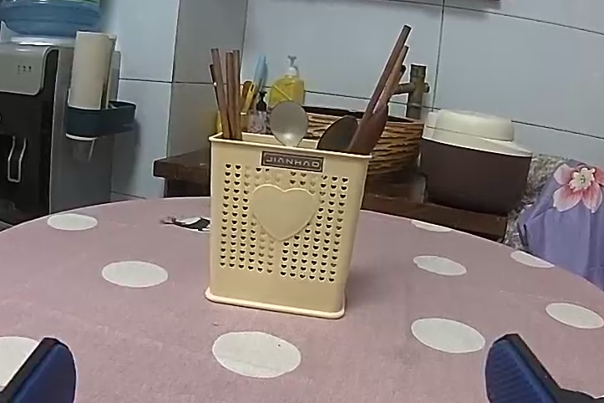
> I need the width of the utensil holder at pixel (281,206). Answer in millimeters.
I'd say 132 millimeters.
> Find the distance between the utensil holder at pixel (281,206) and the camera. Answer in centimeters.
About 45.5 centimeters.
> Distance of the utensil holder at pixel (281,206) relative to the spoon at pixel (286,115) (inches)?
~3.4 inches
